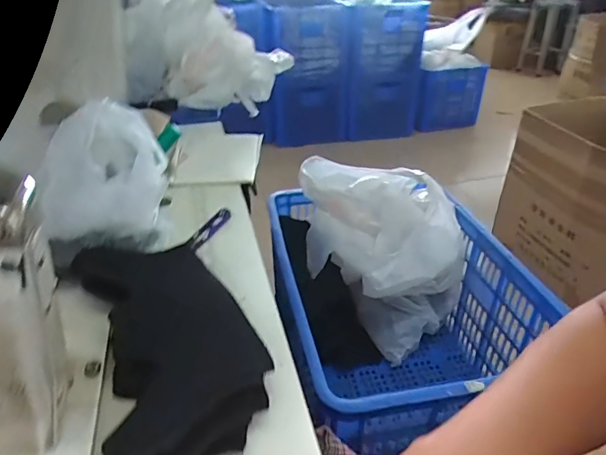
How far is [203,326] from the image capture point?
1.245ft

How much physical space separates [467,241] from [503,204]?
37.48 inches

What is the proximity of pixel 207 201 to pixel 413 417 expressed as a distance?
1.291ft

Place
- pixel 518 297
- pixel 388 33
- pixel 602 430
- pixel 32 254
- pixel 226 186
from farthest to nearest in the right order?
1. pixel 388 33
2. pixel 518 297
3. pixel 226 186
4. pixel 602 430
5. pixel 32 254

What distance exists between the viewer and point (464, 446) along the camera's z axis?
258 mm

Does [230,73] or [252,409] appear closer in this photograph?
[252,409]

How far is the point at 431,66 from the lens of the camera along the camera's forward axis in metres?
2.511

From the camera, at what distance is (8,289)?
0.237 m

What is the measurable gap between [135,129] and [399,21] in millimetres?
1959

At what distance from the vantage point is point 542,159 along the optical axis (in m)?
1.509

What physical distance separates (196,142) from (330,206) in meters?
0.298

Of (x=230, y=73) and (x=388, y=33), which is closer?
(x=230, y=73)

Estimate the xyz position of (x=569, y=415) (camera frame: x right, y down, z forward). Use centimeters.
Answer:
(17.3, 12.2, 28.7)

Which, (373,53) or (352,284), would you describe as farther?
(373,53)

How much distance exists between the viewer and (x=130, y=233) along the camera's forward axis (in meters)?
0.465

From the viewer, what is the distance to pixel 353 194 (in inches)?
35.06

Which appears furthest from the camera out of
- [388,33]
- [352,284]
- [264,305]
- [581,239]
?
[388,33]

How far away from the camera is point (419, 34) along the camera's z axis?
7.754 ft

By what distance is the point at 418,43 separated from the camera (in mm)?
2458

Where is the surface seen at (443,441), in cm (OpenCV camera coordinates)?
(8.3, 12.6, 26.1)

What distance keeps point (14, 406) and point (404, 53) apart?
2.459 m

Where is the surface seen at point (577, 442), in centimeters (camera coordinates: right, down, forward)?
(18.0, 14.1, 29.0)

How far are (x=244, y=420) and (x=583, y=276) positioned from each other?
142.8 cm
